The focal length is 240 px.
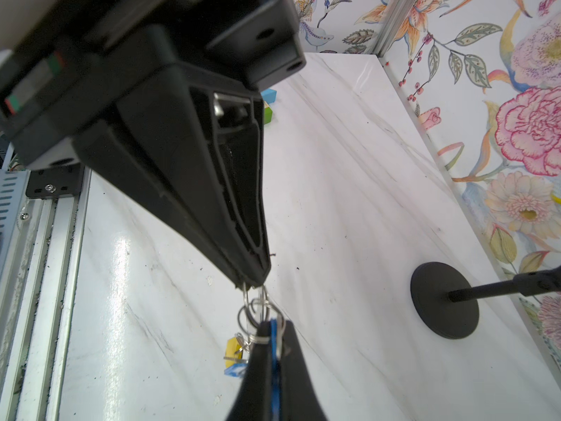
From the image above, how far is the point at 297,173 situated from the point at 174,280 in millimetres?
280

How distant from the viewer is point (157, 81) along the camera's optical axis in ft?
0.188

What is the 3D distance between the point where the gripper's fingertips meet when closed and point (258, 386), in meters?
0.031

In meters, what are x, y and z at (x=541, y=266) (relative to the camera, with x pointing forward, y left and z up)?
(0.447, -0.472, -0.094)

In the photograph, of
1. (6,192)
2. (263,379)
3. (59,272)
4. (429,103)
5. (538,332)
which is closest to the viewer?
(263,379)

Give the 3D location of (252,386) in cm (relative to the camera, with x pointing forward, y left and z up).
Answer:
(6.6, 0.8, -4.5)

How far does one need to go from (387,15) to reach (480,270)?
0.649 meters

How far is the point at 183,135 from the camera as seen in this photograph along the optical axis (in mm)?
65

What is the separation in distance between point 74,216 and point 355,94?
25.10 inches

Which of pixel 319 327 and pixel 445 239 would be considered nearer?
pixel 319 327

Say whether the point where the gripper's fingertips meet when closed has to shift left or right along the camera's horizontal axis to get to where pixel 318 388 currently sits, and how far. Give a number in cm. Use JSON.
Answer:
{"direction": "right", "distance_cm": 5.5}

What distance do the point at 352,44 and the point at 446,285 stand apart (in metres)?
0.663

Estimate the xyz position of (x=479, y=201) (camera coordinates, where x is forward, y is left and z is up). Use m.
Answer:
(0.526, -0.433, 0.020)

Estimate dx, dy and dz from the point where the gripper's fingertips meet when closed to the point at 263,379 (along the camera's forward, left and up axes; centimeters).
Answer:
(-2.9, 0.1, 0.2)

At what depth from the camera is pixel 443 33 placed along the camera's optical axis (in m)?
0.547

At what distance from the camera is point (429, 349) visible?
38.6 cm

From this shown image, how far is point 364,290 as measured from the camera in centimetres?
40.2

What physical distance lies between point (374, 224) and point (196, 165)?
17.28 inches

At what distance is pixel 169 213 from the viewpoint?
0.080 meters

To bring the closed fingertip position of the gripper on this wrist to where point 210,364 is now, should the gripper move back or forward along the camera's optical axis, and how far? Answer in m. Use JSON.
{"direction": "forward", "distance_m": 0.224}

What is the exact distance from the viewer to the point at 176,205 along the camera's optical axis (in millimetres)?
79

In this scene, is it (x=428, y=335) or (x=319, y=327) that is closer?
(x=319, y=327)

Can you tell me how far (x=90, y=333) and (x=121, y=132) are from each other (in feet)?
1.169

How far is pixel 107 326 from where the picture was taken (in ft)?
1.026

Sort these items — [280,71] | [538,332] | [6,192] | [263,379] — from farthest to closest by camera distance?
[538,332] > [6,192] > [280,71] > [263,379]

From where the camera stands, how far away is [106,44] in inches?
2.43

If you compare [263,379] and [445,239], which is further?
[445,239]
